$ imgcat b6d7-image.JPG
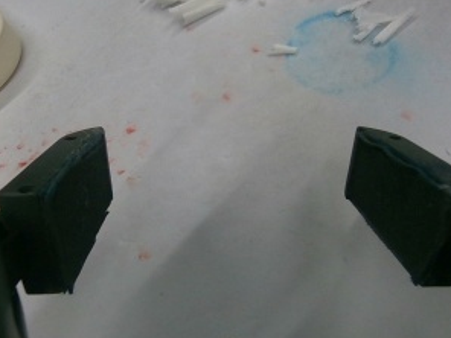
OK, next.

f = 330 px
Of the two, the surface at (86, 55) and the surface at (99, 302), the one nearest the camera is the surface at (99, 302).
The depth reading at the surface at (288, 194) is 12.0 cm.
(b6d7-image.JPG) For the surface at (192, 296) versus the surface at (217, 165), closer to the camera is the surface at (192, 296).
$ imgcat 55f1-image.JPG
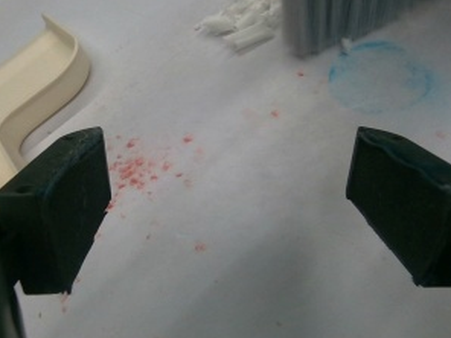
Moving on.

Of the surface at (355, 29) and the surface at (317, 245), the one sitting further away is the surface at (355, 29).
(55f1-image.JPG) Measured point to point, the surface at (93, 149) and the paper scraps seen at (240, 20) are 14.8 cm apart.
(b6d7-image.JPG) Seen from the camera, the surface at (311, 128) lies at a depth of 13.1 cm.
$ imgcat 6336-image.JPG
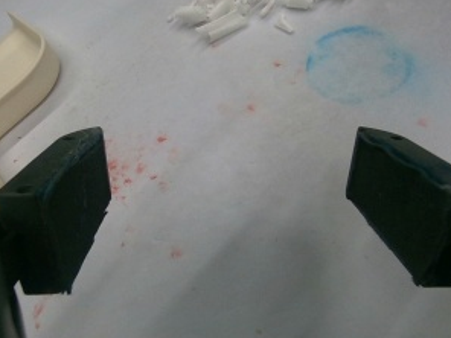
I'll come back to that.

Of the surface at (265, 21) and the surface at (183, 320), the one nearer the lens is the surface at (183, 320).
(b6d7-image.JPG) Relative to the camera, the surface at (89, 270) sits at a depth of 12.1 cm.
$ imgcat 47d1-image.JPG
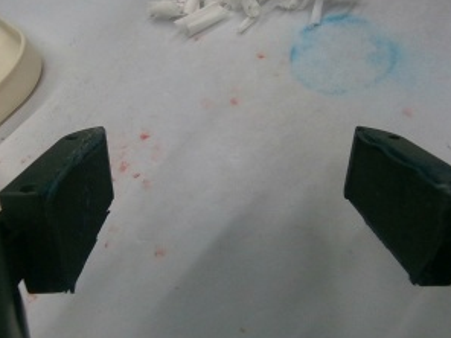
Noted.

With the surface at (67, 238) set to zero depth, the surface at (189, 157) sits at 6.8 cm.
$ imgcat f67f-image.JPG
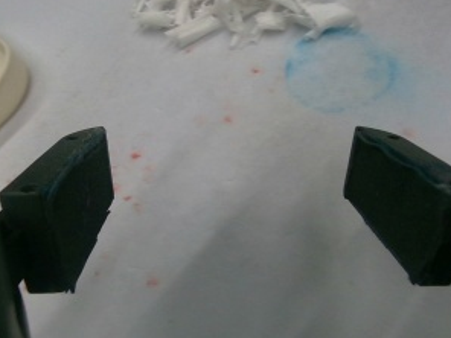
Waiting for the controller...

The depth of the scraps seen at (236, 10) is 18.0 cm.
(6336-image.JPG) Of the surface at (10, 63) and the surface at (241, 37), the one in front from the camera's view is the surface at (241, 37).
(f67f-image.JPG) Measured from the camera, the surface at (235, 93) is 15.4 cm away.
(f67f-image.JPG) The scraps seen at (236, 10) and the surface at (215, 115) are 7.0 cm apart.
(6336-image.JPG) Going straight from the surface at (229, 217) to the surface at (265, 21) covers 11.7 cm.
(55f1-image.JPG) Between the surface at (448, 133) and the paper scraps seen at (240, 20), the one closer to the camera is the surface at (448, 133).
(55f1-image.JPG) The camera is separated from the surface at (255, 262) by 12.8 cm.
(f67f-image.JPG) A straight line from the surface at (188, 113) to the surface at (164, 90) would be 2.2 cm long.
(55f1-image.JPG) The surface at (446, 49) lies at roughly 16.3 cm from the camera.
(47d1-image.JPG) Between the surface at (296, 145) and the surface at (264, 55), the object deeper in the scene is the surface at (264, 55).
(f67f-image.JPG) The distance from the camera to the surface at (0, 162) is 17.2 cm.
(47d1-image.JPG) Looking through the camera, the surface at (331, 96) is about 14.2 cm away.
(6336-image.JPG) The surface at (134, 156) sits 16.0 cm from the camera.
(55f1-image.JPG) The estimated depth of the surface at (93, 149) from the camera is 9.0 cm.
